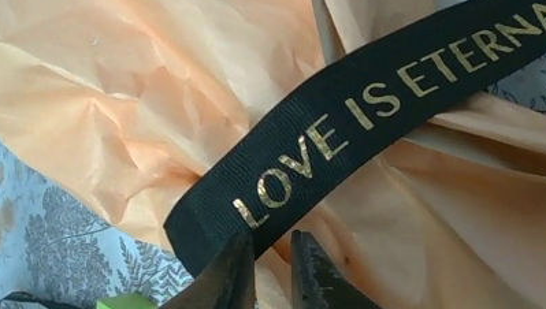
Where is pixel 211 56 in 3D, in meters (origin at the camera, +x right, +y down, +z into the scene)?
(-0.017, -0.027, 0.167)

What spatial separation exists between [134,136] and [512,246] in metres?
0.127

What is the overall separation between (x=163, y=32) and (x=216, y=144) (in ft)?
0.124

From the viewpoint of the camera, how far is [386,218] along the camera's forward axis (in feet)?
0.498

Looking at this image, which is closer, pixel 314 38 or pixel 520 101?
pixel 314 38

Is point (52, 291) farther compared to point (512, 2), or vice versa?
point (52, 291)

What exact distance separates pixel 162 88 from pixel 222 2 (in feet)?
0.135

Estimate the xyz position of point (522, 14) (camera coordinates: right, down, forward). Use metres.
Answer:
(0.067, -0.038, 0.160)

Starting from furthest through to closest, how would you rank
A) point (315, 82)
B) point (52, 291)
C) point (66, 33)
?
point (52, 291) → point (66, 33) → point (315, 82)

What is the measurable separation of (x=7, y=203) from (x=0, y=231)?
3.2cm

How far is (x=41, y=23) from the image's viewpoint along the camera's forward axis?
0.665 ft

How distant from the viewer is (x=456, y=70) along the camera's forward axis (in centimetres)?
15.2

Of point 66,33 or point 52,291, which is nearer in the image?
point 66,33

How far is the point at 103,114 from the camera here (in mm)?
214

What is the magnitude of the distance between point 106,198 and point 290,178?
10.0 centimetres

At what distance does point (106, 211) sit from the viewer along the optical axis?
0.718ft

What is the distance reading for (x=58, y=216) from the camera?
16.91 inches

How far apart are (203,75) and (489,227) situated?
9.1cm

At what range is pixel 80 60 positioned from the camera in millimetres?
201

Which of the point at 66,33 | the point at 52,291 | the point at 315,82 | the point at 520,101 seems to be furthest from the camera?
the point at 52,291

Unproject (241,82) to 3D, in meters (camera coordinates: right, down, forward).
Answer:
(-0.009, -0.019, 0.162)

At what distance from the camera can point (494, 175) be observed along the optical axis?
15.3 cm

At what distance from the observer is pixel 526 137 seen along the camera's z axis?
0.147 m
